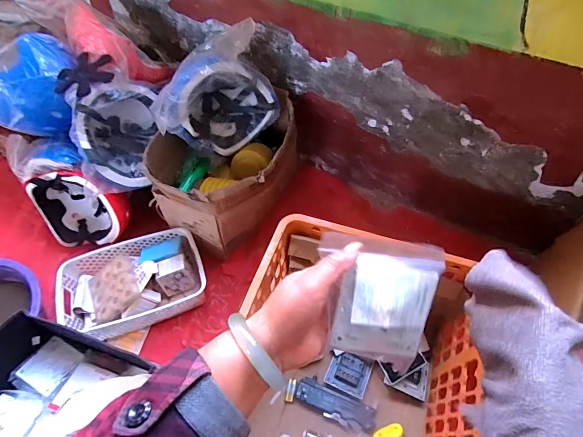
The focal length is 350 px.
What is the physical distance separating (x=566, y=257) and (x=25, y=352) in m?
1.072

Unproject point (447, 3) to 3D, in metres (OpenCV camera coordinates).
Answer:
(0.273, -0.376, 0.593)

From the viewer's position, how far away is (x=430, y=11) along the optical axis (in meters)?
0.612

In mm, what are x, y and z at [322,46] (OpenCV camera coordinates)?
(69, -372, 758)

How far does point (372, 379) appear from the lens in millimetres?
744

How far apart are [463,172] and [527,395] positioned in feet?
2.284

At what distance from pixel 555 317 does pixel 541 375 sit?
0.046 m

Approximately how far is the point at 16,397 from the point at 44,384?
0.163ft

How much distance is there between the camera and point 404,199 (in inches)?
40.06

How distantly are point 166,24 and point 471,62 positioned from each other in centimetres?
74.7

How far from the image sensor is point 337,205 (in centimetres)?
100.0

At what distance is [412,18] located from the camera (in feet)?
2.071

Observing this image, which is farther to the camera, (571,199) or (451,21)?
(571,199)

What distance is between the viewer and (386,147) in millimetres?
895

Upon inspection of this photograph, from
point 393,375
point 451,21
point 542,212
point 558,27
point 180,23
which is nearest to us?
point 558,27

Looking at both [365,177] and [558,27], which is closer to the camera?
[558,27]

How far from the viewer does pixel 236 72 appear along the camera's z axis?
71.9 cm

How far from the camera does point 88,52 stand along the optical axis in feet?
2.560

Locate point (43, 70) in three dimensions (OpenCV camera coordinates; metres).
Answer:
(-0.504, -0.304, 0.766)

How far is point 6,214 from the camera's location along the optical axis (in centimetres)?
105.8

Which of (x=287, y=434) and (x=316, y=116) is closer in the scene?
(x=287, y=434)

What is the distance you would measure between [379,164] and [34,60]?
0.806 m

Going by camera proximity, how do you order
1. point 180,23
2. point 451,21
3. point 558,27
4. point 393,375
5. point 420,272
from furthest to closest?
point 180,23 > point 393,375 > point 451,21 > point 558,27 > point 420,272
